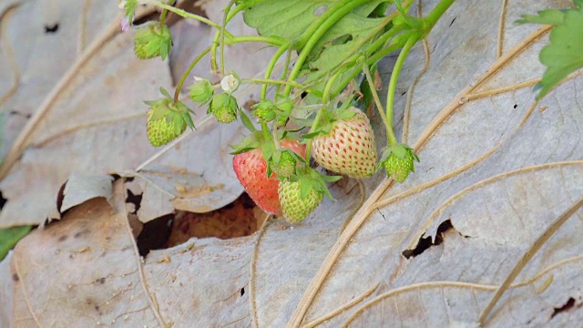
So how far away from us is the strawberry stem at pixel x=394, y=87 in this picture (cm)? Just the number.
47.2
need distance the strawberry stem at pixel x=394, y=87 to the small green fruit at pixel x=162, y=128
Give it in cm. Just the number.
9.9
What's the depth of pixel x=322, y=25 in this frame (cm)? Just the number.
48.8
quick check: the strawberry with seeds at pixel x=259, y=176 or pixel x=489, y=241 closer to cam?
pixel x=489, y=241
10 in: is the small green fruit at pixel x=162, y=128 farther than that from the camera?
Yep.
